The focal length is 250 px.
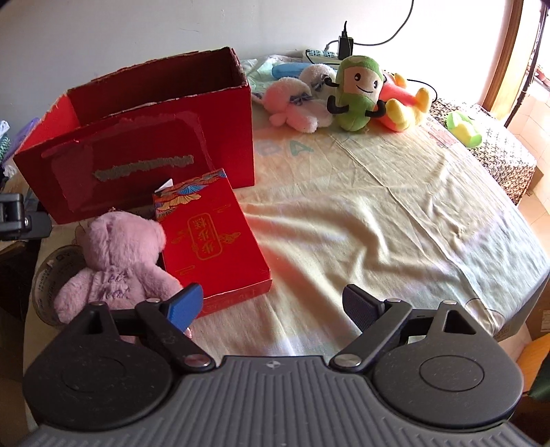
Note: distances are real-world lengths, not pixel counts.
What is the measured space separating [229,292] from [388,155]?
320 millimetres

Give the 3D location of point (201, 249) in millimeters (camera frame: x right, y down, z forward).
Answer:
(-60, 22, 207)

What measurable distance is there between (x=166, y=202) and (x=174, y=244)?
0.05 meters

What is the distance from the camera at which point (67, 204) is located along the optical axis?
24.8cm

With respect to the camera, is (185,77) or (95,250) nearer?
(95,250)

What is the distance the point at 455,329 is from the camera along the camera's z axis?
2.70 inches

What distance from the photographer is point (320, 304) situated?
0.731 ft

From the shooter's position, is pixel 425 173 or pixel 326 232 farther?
pixel 425 173

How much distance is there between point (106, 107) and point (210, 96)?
268 mm

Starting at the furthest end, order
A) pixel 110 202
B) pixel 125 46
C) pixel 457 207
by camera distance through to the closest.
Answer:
1. pixel 125 46
2. pixel 457 207
3. pixel 110 202

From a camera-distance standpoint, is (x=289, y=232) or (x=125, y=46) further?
(x=125, y=46)

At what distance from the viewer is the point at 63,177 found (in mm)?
218

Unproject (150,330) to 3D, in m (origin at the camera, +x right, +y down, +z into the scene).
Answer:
(-0.039, 0.034, 0.069)

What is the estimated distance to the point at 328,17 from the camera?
564mm

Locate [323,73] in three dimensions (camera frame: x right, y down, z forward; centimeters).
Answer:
(9.3, -28.6, 42.2)

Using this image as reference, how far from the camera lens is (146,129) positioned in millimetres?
215

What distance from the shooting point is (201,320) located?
0.21 metres

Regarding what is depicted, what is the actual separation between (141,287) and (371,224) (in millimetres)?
239

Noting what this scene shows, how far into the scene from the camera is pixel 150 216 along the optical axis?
0.27m

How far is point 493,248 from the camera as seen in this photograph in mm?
259

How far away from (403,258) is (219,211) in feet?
0.65

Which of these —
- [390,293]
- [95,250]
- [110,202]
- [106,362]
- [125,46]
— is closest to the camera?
[106,362]

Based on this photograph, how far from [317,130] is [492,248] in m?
0.33
